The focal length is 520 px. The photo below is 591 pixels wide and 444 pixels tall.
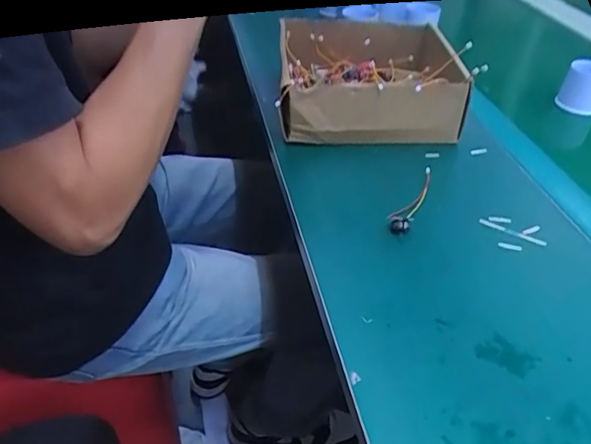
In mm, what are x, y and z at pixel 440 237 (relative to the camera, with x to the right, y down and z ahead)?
(125, 13, 444)

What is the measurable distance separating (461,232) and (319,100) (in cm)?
17.9

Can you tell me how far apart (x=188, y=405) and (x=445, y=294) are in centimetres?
77.4

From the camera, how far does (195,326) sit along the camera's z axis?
0.618m

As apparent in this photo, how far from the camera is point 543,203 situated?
47.0cm

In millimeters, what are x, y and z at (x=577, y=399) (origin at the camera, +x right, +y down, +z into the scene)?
(181, 113, 332)

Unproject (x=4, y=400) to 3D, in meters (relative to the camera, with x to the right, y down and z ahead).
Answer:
(-0.356, 0.218, 0.633)

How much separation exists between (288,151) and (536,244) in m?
0.247

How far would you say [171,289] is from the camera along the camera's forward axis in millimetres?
627

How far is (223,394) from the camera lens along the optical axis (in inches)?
40.09

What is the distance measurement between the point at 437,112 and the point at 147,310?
386mm

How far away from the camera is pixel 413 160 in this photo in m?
0.517

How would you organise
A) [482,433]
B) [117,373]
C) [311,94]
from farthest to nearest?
[117,373]
[311,94]
[482,433]

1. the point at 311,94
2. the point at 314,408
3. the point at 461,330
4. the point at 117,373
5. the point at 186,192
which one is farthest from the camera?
the point at 314,408

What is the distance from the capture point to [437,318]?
1.242ft

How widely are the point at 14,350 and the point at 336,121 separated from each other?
53.1 centimetres

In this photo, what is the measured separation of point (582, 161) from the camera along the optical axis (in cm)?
62.4

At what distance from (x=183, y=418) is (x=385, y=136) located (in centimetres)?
76.4

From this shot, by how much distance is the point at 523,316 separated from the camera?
38.2 centimetres

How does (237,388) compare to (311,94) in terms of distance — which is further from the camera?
(237,388)

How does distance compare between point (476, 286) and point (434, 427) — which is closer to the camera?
point (434, 427)

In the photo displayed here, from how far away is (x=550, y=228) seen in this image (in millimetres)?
449

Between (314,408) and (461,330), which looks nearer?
(461,330)
